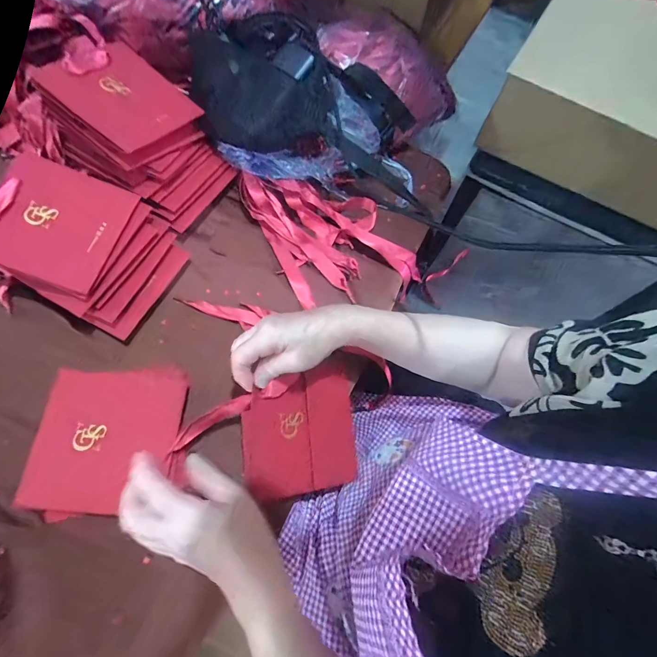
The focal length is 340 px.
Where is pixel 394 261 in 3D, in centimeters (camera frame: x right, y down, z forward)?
(9.3, -9.8, 50.4)

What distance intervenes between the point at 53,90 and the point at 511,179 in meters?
0.709

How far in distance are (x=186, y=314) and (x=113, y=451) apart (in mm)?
174

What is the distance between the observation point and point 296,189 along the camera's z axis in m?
0.486

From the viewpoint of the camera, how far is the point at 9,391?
0.389 meters

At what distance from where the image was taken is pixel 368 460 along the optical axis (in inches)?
16.75

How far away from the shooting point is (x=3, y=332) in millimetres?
409

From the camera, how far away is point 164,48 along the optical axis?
52.4cm

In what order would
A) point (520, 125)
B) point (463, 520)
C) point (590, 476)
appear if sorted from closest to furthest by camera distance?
point (590, 476) → point (463, 520) → point (520, 125)

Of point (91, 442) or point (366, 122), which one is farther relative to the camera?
point (366, 122)

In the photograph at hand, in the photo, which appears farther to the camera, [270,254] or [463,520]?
[270,254]

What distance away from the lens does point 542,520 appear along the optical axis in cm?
21.9

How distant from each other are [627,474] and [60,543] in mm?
501

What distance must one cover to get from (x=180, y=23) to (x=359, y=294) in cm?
49.2

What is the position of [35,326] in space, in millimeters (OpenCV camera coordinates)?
(-365, -2, 412)

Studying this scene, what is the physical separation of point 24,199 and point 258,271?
0.279m

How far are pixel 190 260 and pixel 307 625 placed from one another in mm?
426

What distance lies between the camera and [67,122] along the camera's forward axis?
16.21 inches

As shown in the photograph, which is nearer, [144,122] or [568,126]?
[144,122]

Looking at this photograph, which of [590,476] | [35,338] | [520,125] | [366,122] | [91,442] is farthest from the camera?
[520,125]

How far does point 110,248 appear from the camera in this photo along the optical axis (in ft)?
1.340

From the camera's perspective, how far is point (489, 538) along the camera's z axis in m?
0.228

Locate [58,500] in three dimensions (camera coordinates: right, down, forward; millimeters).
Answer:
(-266, 169, 325)
